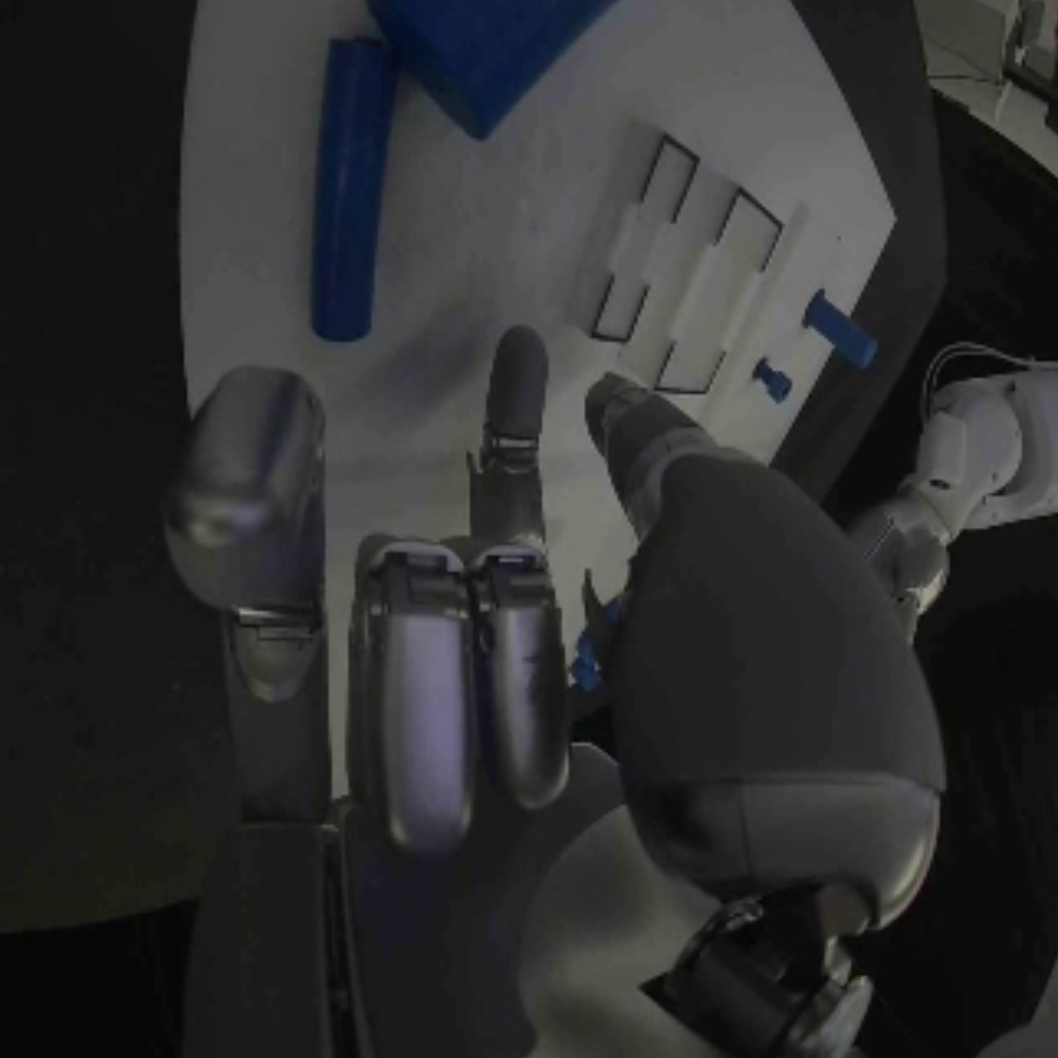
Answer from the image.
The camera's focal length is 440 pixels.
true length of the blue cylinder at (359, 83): 5.1 cm
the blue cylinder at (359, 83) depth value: 6.2 cm
